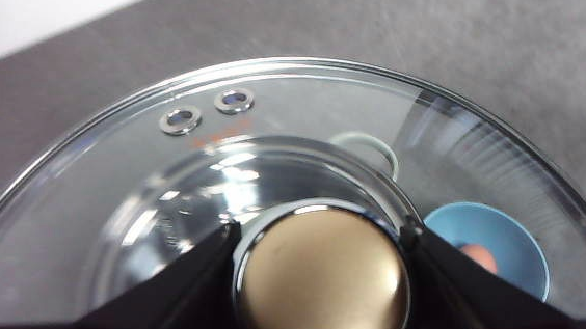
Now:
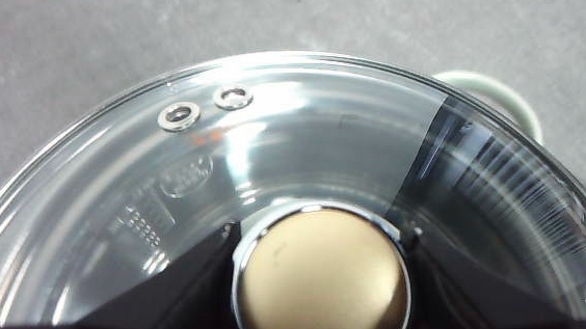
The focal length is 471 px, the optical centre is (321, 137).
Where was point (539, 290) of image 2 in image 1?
hidden
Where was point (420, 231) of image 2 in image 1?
on the gripper
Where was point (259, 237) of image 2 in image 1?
moved
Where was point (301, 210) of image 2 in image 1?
moved
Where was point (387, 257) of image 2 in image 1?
moved
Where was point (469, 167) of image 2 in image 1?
[345, 176]
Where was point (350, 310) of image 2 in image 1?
moved
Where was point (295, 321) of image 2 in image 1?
moved
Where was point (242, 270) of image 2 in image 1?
moved
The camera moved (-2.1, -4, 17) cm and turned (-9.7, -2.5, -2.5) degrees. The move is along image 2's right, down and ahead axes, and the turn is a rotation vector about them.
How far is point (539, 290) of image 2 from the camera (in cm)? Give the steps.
Same point in image 1: hidden, so can't triangulate
Depth: about 15.1 cm
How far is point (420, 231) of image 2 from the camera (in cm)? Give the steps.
Same point in image 1: it moves with the camera, so can't triangulate
Depth: about 11.9 cm
